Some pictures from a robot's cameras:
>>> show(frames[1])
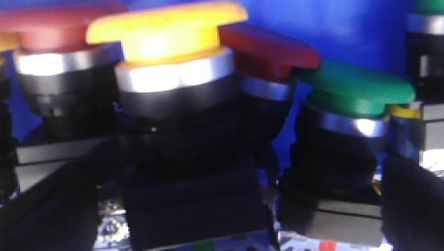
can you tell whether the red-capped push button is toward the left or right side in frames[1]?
Left.
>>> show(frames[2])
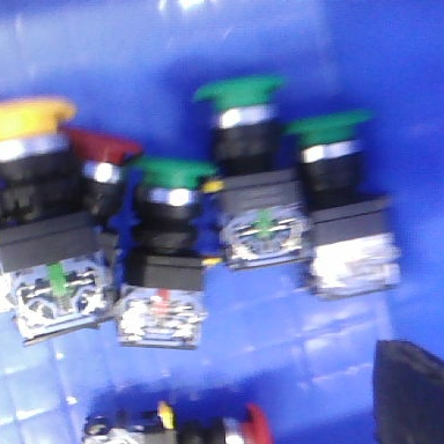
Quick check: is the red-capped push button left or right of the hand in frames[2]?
Left.
